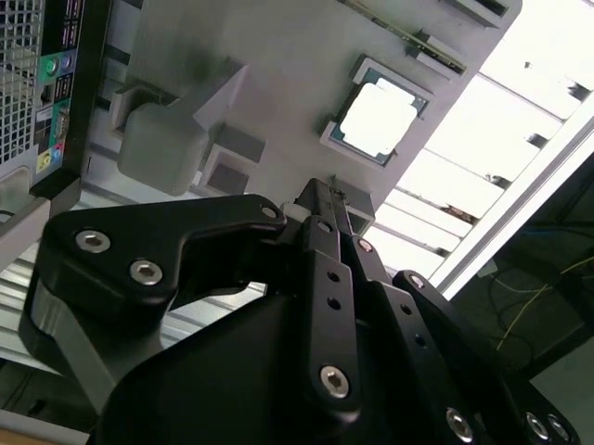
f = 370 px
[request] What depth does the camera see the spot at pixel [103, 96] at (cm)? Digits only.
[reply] 27.4
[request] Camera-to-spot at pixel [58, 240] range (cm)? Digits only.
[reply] 6.8
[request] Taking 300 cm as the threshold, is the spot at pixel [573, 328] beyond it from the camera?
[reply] Nope.
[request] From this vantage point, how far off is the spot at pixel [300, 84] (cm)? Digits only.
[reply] 25.8
